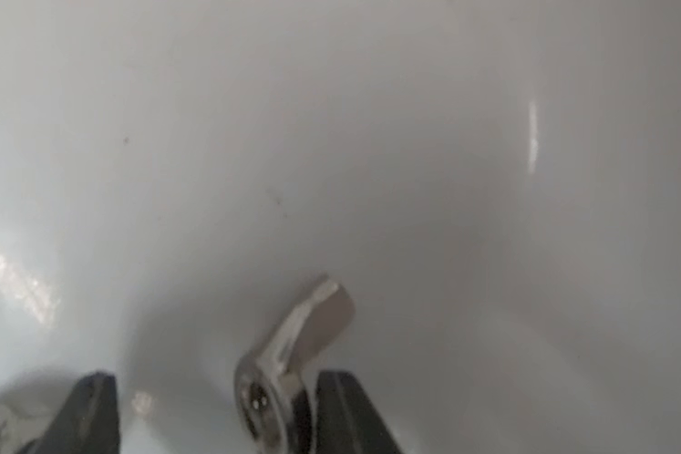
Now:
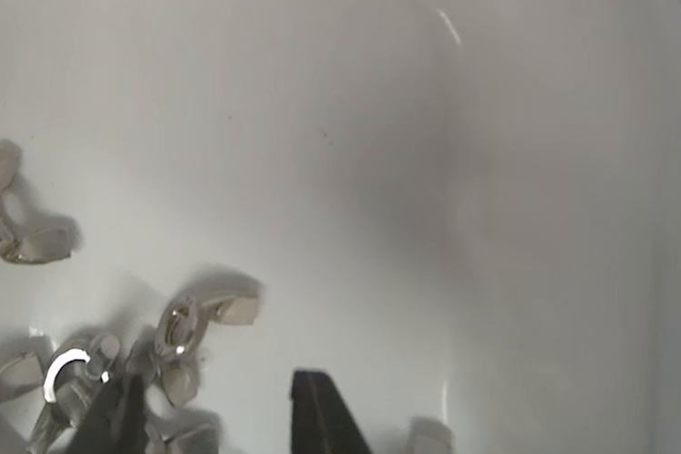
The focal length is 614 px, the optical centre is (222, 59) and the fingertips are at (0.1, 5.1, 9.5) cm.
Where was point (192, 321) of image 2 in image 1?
[5, 453]
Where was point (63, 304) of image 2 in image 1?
out of view
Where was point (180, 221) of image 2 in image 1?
[19, 285]
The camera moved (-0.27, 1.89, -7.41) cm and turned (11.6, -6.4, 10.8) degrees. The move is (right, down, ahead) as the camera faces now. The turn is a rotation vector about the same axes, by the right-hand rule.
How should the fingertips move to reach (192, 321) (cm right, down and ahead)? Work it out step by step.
Same point in image 1: (5, 453)
Lens distortion: small
Corrected for the turn = (5, 453) rotated by (-11.6, 6.4, -10.8) degrees = (149, 677)
Parallax in y = 677 − 321 = 356 px
Pixels from centre = 677 − 59 = 618 px
Depth = (focal length × move down − pixels from centre × move ahead) / parallax = (614 × 1.89 − 618 × (-7.41)) / 356 = (1160.46 − (-4579.38)) / 356 = 5739.84 / 356 = 16.1 cm
Right of the camera ≈ -0.8 cm
Down from the camera ≈ 6.4 cm
From the fingertips = (right, down, depth) − fingertips = (-0.8, 6.4, 16.1) − (0.1, 5.1, 9.5) = (-0.9, 1.3, 6.6) cm
If I closed now, would that point be between the fingertips? no
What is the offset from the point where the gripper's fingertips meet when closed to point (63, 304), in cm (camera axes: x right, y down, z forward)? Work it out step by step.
Same point in image 1: out of view, so can't triangulate
Depth ≈ 17.1 cm
Right of the camera ≈ -4.4 cm
Down from the camera ≈ 6.4 cm
From the fingertips = (right, down, depth) − fingertips = (-4.4, 6.4, 17.1) − (0.1, 5.1, 9.5) = (-4.5, 1.3, 7.6) cm
If I closed now, would that point be between the fingertips? no
